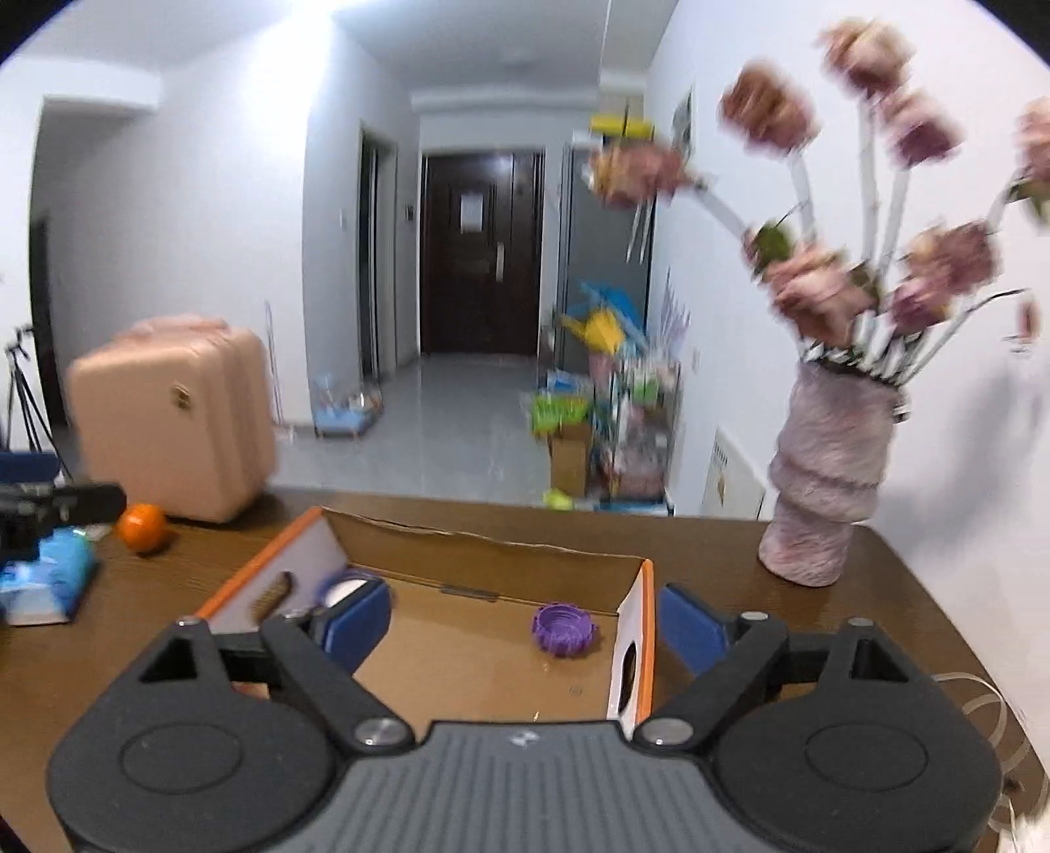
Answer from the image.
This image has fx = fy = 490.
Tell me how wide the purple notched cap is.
2.3 inches
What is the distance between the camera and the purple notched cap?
15.9 inches
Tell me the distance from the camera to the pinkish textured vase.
16.6 inches
